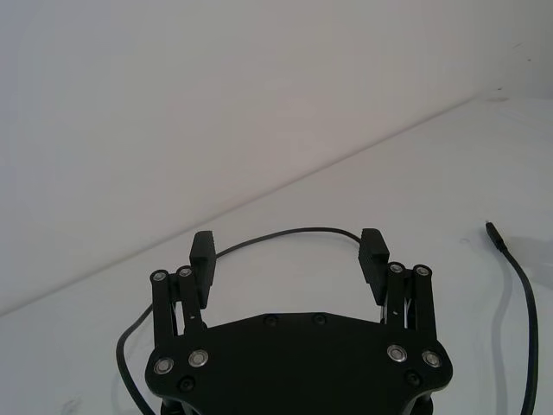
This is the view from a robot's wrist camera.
Work out how far the spot at (354,215) is from the camera's viewpoint. I need it in cm.
40.9 cm
Tell me the distance from the viewpoint to the spot at (286,54). I need it in cm.
46.3 cm
From the camera, how far is the spot at (465,304) (cm)?
27.8 cm
Distance of the spot at (141,100) from the lens (cm)?
39.0 cm
the spot at (290,372) further than 5.7 cm from cam
yes
The spot at (374,377) — depth (cm)?
9.3 cm
How far from the camera would you say the spot at (529,48) is (cm)?
73.6 cm
